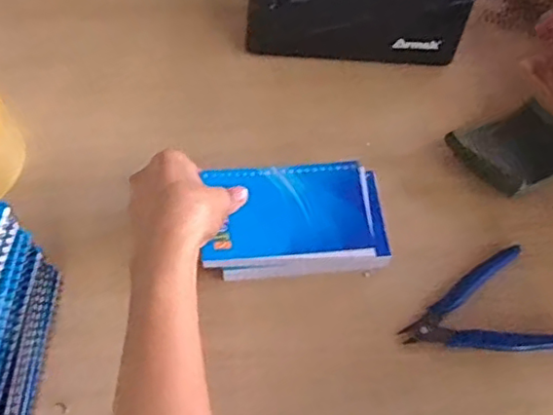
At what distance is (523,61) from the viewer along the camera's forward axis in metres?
0.599

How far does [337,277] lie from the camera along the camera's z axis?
49.4 cm

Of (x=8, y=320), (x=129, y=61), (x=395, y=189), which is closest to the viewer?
(x=8, y=320)

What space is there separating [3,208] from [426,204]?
1.088 feet

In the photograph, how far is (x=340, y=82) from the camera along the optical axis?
592mm

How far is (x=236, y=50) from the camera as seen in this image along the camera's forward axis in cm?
61.7

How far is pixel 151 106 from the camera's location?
0.595m

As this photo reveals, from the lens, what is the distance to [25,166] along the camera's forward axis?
0.549 m

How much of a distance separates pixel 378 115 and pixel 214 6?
21.6cm

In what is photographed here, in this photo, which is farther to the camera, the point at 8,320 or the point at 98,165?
the point at 98,165

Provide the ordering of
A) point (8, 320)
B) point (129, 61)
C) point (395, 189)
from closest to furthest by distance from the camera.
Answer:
point (8, 320)
point (395, 189)
point (129, 61)

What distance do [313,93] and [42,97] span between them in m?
0.267

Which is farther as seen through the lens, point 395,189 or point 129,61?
point 129,61

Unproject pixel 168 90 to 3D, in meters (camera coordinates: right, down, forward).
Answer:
(-0.108, -0.118, 0.604)

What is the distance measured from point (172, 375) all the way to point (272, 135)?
0.295m

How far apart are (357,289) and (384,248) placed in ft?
0.135

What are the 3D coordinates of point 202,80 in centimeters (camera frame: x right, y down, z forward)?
(-7.4, -12.8, 60.6)

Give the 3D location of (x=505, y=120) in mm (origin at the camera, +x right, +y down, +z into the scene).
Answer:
(204, -78, 545)

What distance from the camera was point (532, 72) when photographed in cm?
59.2

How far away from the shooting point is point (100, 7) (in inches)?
25.86

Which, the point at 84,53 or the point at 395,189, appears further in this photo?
the point at 84,53

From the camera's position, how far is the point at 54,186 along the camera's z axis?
54.2 centimetres

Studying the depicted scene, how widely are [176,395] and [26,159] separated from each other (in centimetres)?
31.8
